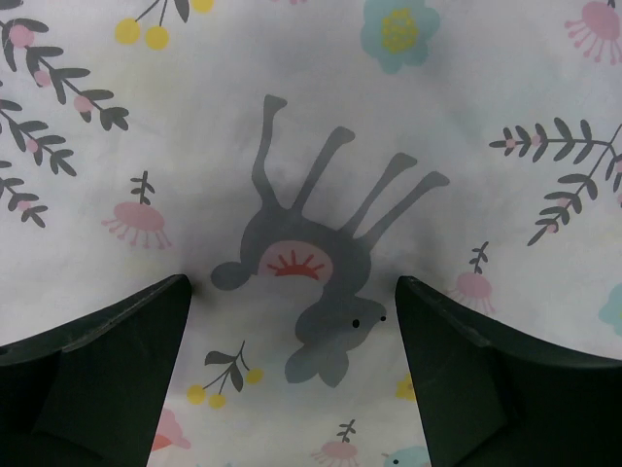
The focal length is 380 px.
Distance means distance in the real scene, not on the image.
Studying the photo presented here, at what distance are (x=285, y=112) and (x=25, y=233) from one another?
10.4 cm

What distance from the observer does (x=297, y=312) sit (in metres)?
0.152

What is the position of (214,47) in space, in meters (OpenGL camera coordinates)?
(-0.030, 0.062, -0.123)

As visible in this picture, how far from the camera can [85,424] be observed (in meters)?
0.080

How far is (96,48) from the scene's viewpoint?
0.396 feet

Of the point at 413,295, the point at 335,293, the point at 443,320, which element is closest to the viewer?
the point at 443,320

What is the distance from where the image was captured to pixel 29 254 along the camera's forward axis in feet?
0.458

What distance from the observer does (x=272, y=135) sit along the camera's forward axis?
132 millimetres

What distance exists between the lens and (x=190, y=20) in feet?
0.393

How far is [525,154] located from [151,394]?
5.94 inches

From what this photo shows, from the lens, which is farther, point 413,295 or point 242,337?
point 242,337

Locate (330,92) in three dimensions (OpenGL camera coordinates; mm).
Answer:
(8, 50, -128)

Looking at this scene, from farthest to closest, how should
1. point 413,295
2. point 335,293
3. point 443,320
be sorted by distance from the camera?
point 335,293 → point 413,295 → point 443,320

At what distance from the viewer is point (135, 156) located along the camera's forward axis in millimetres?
131

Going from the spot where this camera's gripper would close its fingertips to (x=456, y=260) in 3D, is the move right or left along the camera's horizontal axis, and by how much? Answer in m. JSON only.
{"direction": "right", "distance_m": 0.064}

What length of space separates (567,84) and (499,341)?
104 millimetres

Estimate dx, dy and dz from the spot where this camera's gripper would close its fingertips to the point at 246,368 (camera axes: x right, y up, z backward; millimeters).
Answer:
(-20, -37, -9)

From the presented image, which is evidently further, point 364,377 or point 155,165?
point 364,377

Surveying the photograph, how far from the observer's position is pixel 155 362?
116 millimetres

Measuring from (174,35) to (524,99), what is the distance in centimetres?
12.1

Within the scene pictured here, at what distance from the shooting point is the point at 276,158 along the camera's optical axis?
134 mm

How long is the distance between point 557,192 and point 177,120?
14.2 centimetres

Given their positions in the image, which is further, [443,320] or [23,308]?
[23,308]

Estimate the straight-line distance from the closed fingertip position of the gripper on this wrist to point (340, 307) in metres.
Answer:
0.022

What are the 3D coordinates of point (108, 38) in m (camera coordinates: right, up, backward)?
(-0.063, 0.064, -0.120)

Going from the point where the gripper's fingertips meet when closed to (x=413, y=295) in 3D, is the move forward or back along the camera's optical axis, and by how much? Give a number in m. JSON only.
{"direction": "back", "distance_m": 0.023}

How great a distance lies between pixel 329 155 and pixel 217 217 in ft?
0.153
